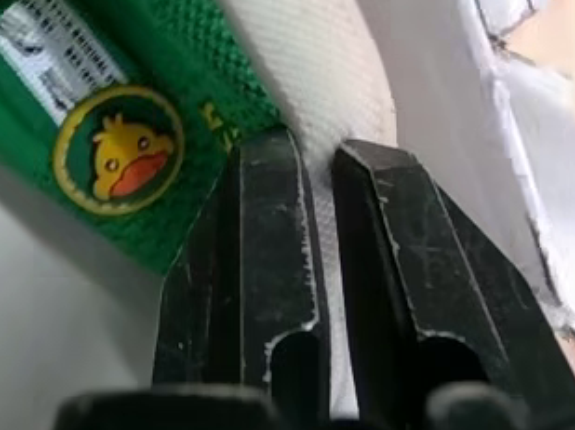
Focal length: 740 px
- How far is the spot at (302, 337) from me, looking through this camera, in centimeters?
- Roughly 6.6 cm.
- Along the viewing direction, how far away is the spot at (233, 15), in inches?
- Looks like 3.7 in.
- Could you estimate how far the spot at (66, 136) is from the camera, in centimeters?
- Looks like 11.7 cm.
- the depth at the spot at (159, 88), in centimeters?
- 12.1 cm or so.
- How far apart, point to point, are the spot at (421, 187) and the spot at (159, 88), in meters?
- roughly 0.054 m
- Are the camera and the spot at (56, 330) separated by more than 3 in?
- Yes
